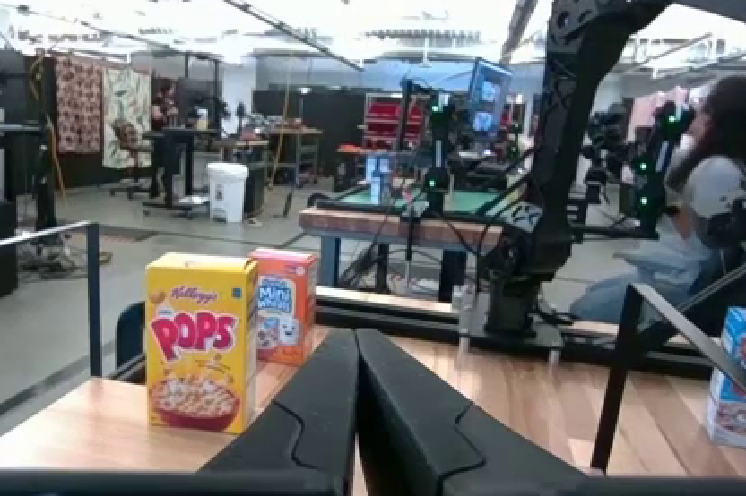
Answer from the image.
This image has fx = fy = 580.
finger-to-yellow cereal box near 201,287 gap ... 29.5 cm.
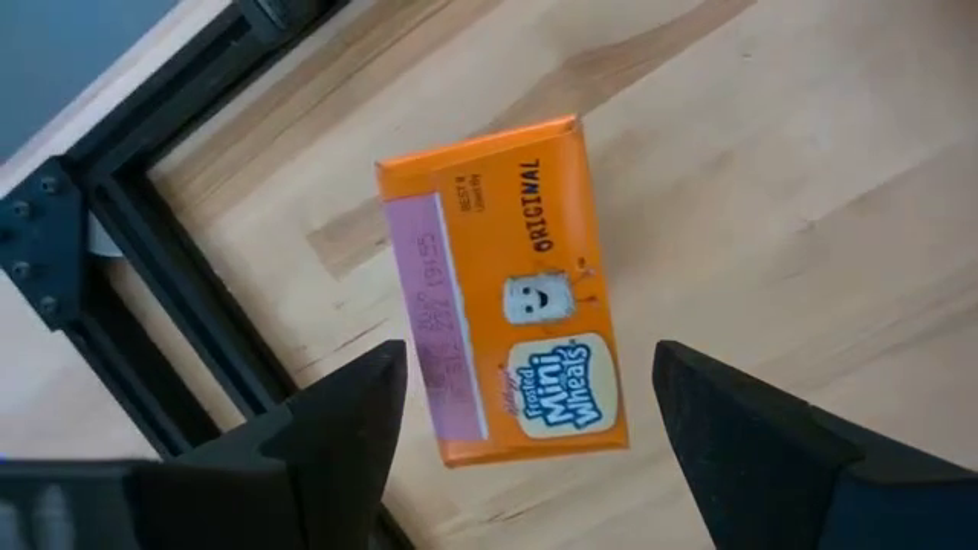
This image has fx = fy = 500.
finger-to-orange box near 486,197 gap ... 3.8 cm.
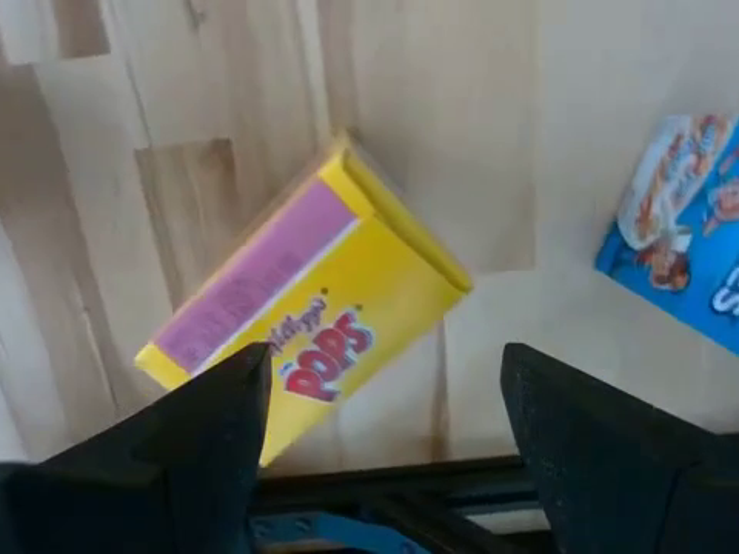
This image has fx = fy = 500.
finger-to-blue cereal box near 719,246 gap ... 13.2 cm.
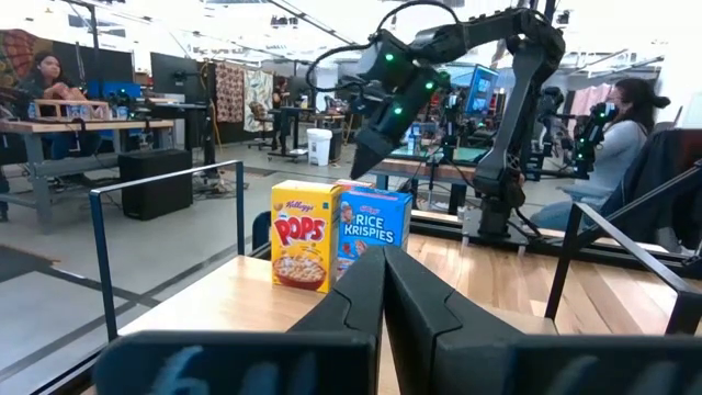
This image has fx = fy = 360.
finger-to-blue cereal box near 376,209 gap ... 26.9 cm.
